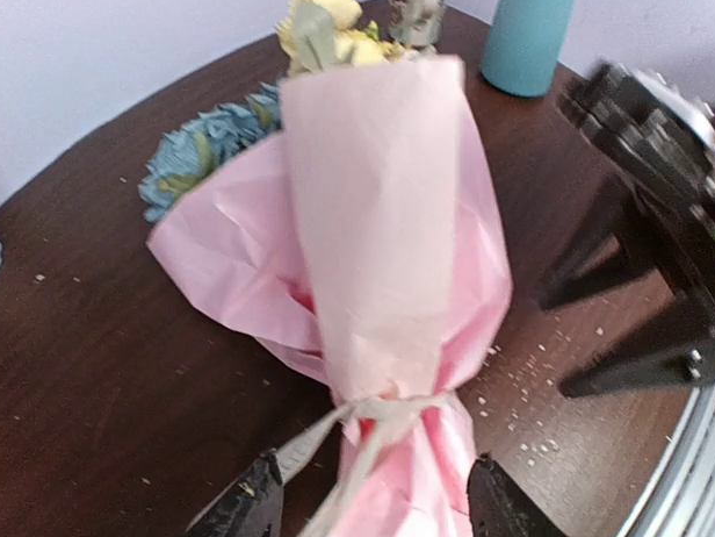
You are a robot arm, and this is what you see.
[request] What distance separates the spot at x=459, y=20 from the spot at x=203, y=170? (Unit: centimetres)
[reply] 52.7 centimeters
[request] Estimate the distance from the camera to the spot at x=666, y=57. (Unit: centimetres)
[reply] 39.7 centimeters
[request] The spot at x=35, y=199 is how far from the camera? (Unit: centimetres)
[reply] 36.3 centimeters
[request] Tell me which of the spot at x=459, y=20 and the spot at x=203, y=170 is more distant from the lens.
[reply] the spot at x=459, y=20
